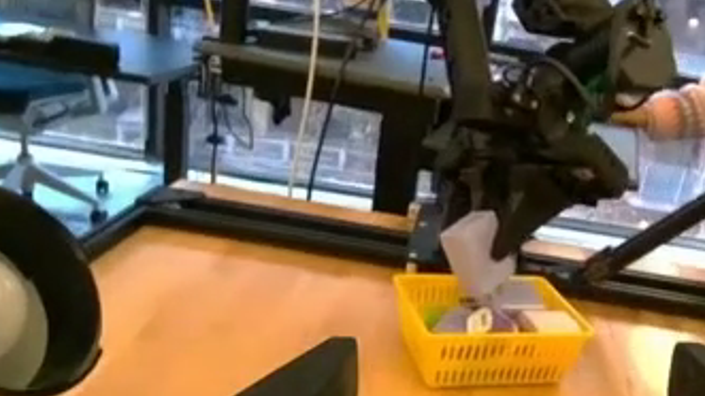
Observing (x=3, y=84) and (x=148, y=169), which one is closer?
(x=3, y=84)

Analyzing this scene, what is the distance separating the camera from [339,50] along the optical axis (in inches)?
50.14

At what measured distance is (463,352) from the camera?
21.62 inches

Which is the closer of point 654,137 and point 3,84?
point 654,137

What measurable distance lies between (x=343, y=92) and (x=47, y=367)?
847 millimetres

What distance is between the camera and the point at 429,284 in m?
0.635

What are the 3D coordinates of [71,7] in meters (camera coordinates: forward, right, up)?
(3.075, -1.139, 0.777)

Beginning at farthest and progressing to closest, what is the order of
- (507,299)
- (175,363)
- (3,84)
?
(3,84), (507,299), (175,363)

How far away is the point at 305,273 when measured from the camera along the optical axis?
29.32 inches

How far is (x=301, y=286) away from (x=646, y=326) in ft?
1.217

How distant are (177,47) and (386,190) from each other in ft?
4.835

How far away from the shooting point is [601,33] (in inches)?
22.21

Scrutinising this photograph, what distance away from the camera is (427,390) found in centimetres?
55.2

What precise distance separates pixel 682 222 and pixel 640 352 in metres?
0.157

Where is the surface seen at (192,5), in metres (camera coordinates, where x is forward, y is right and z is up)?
(3.612, -0.769, 0.943)

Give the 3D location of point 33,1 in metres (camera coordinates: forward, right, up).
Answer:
(3.095, -1.296, 0.802)

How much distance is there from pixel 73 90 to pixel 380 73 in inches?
78.08

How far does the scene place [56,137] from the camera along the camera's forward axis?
365.9 cm

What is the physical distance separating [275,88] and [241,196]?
361 mm

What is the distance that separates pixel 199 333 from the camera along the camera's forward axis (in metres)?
0.606

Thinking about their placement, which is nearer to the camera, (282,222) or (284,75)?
(282,222)

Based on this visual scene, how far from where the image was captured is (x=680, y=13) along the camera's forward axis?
326.0 centimetres

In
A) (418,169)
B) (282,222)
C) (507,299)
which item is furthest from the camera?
(418,169)
